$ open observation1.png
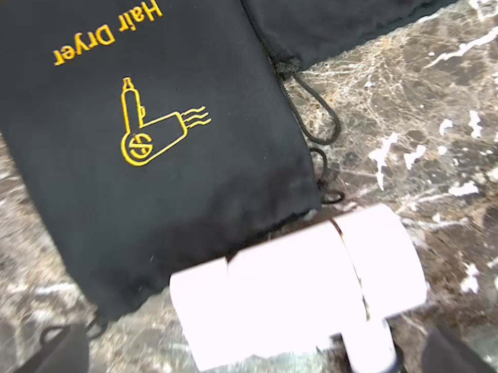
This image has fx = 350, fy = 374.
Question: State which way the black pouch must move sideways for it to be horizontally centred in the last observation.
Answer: right

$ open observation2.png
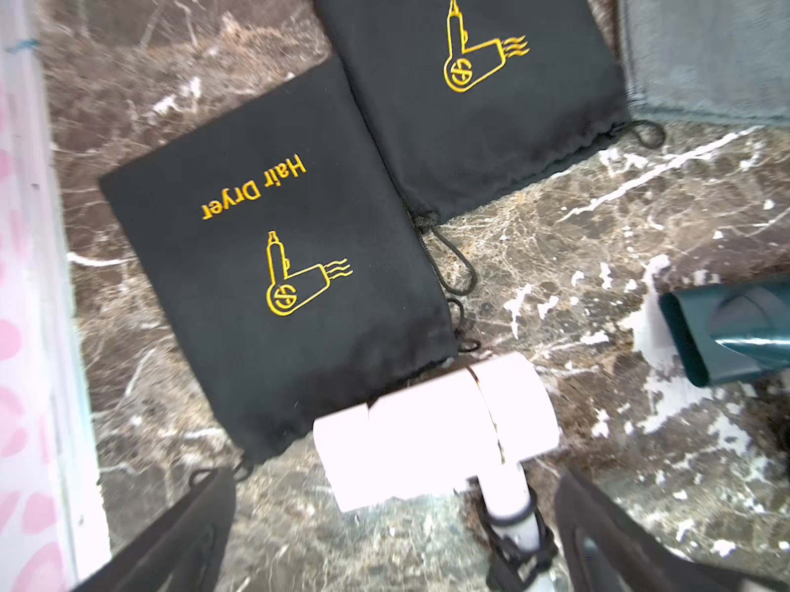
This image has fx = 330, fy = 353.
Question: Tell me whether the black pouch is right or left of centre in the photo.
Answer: left

